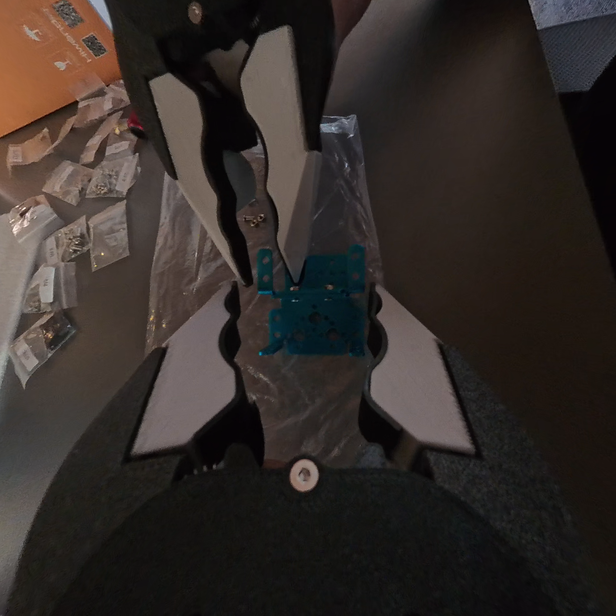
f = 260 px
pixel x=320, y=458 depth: 6 inches
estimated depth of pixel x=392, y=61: 8 inches
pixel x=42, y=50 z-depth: 10 inches
